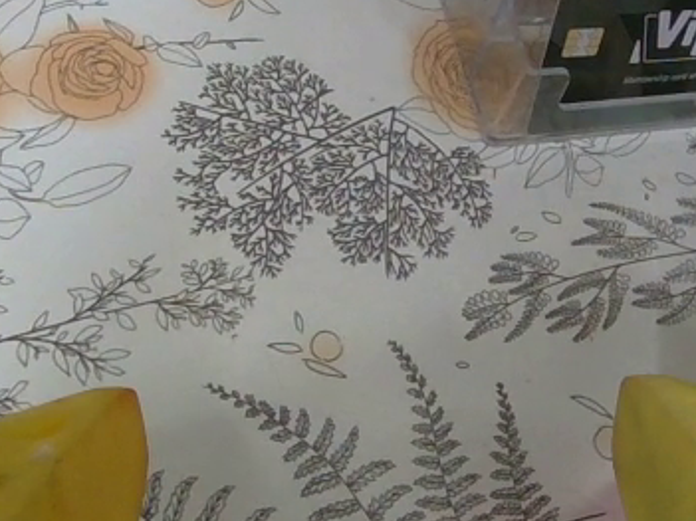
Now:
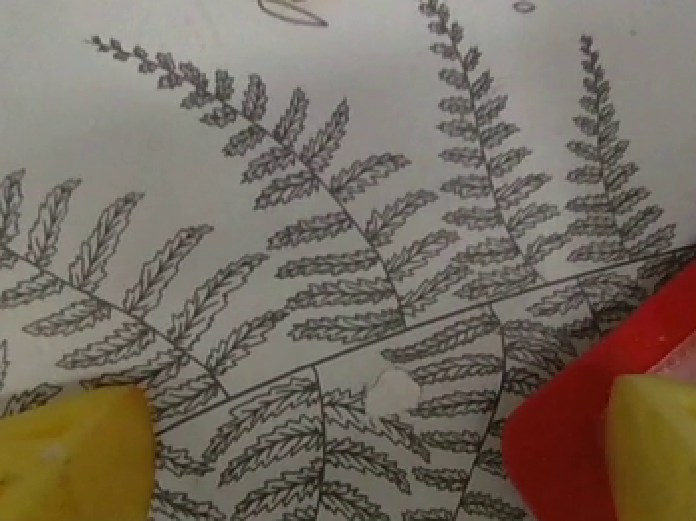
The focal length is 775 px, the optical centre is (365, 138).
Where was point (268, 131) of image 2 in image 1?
[310, 445]
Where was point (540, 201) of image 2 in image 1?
[474, 491]
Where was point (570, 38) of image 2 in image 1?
[490, 385]
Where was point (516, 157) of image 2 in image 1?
[459, 462]
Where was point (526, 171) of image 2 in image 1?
[465, 471]
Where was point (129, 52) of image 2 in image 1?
[229, 394]
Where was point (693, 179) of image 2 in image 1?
[568, 477]
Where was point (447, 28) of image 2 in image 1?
[416, 379]
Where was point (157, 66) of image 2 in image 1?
[245, 402]
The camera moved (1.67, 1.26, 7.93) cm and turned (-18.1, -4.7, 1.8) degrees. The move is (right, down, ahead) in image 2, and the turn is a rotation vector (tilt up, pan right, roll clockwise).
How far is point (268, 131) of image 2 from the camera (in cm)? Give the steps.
In image 1: (310, 445)
Lens distortion: small
Without the rotation = (310, 445) rotated by (18.1, 4.7, -1.8) degrees = (381, 186)
Disparity in x = 381 − 268 = 113 px
Pixels from centre = 381 − 365 = 16 px
Depth = (focal length × move right − pixels from centre × move ahead) / disparity = (775 × 1.67 − 16 × 7.93) / 113 = (1294.25 − 126.88) / 113 = 1167.37 / 113 = 10.3 cm
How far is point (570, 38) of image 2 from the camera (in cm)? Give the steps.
In image 1: (490, 385)
Lens distortion: small
Without the rotation = (490, 385) rotated by (18.1, 4.7, -1.8) degrees = (553, 129)
Disparity in y = 129 − 38 = 91 px
Pixels from centre = 129 − 138 = -9 px
Depth = (focal length × move down − pixels from centre × move ahead) / disparity = (775 × 1.26 − (-9) × 7.93) / 91 = (976.5 − (-71.37)) / 91 = 1047.87 / 91 = 11.5 cm
